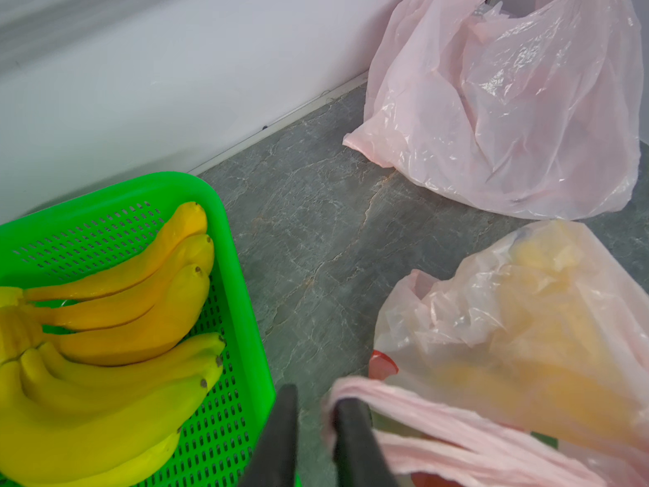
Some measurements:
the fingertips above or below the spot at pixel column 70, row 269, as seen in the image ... Below.
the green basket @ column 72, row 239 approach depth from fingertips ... 178 mm.
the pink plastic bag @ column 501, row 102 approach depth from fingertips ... 317 mm.
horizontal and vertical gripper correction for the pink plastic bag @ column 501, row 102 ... Right 239 mm, up 78 mm.
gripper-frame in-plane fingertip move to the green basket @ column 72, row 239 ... Left 228 mm, down 31 mm.
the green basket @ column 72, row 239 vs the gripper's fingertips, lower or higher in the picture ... Higher.
